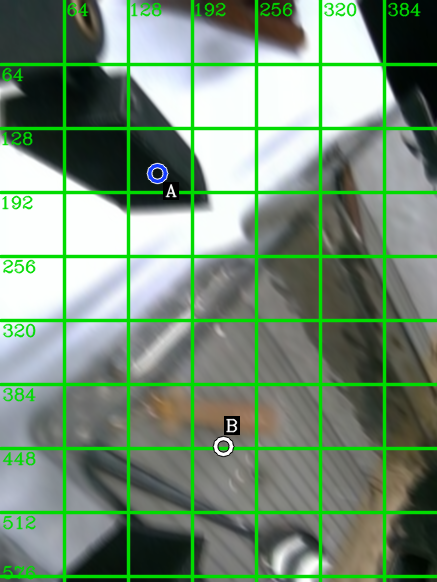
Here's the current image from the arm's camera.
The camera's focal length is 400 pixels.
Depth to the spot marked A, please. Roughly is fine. 79 mm
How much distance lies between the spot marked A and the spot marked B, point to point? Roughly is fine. 197 mm
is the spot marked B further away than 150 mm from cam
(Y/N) Y
